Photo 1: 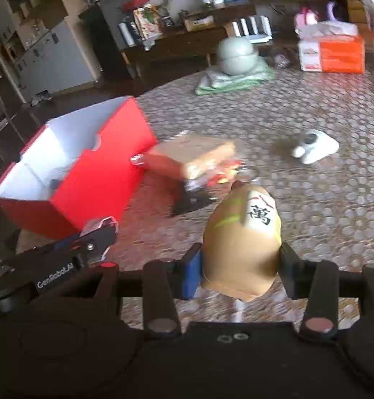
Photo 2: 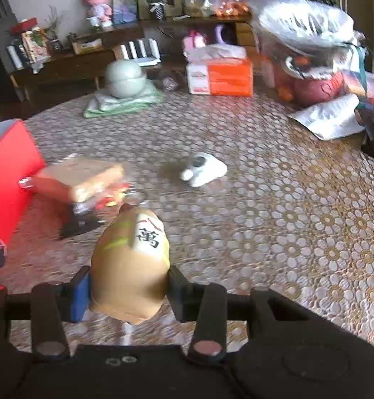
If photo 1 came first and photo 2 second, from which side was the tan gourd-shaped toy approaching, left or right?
right

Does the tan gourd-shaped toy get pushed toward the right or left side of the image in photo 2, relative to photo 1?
left

